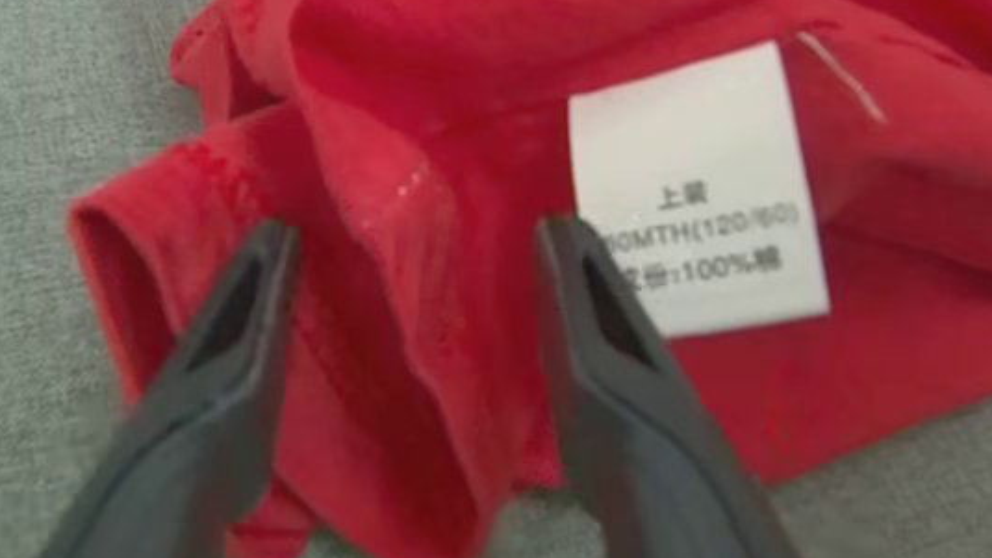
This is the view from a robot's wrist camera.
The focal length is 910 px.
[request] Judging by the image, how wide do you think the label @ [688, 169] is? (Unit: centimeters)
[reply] 2.5
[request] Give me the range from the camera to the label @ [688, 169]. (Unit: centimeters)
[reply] 10.6
